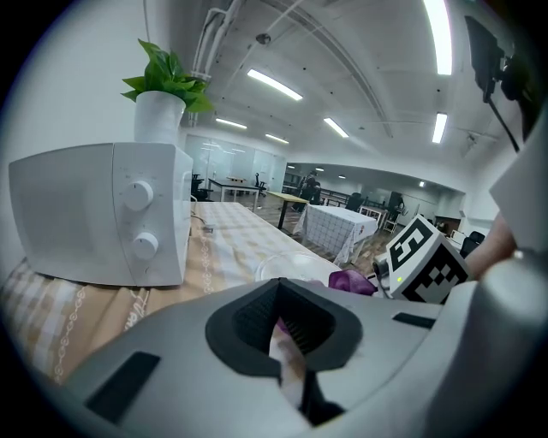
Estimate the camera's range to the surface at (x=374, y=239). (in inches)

122.8 in.

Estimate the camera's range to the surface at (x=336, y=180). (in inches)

About 190.8 in from the camera.

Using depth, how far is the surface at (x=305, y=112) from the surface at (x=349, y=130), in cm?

About 169.2 cm.

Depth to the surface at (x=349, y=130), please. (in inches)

It's 146.4 in away.

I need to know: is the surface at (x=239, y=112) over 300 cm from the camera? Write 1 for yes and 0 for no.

1

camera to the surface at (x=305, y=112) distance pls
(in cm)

Looks like 360.7 cm.

